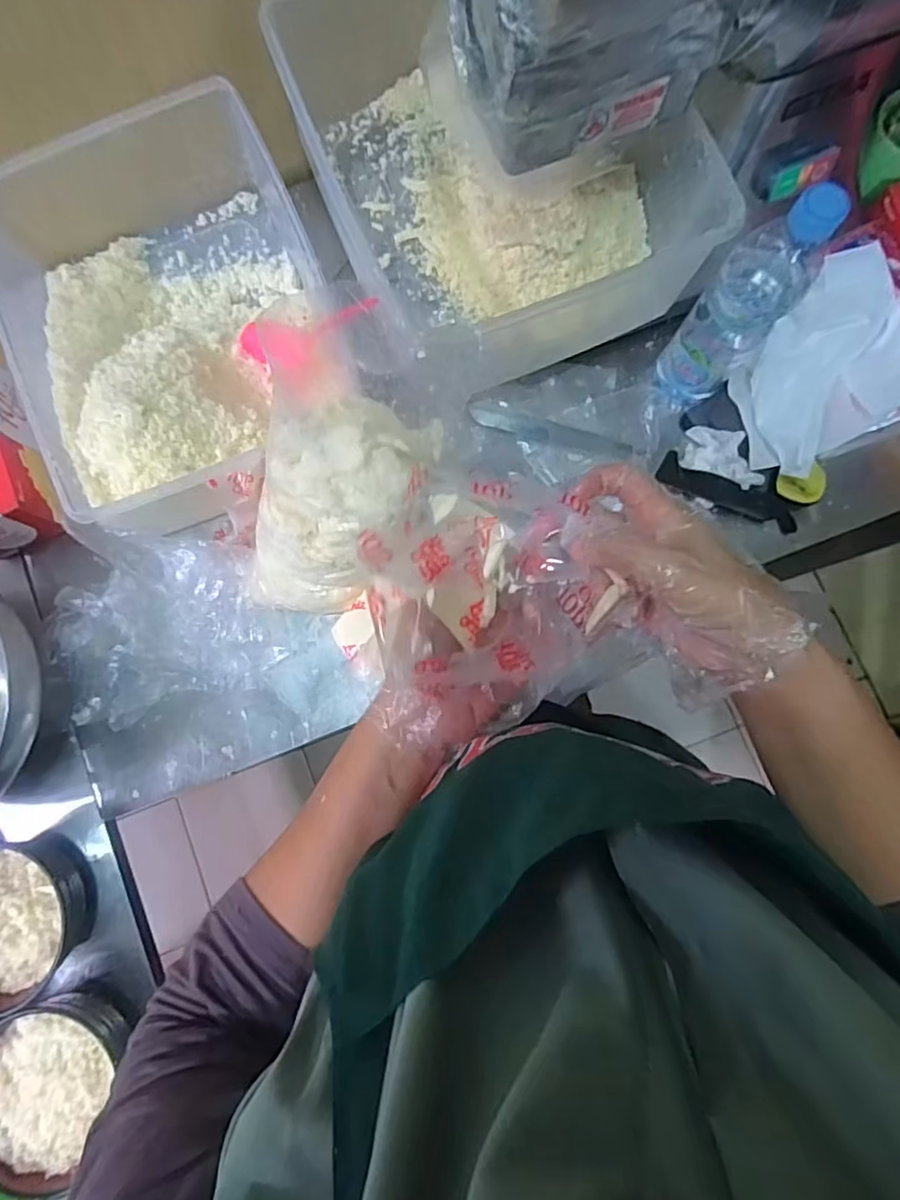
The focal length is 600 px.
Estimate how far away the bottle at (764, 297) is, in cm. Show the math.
Endpoints: (845, 188), (661, 394)
Real size ≈ 23.6 cm
Size in the image = √((845 − 661)² + (394 − 188)²) = 276 px
Distance = focal length × real size ÷ size in the image = 600 × 23.6 ÷ 276 = 51.3 cm
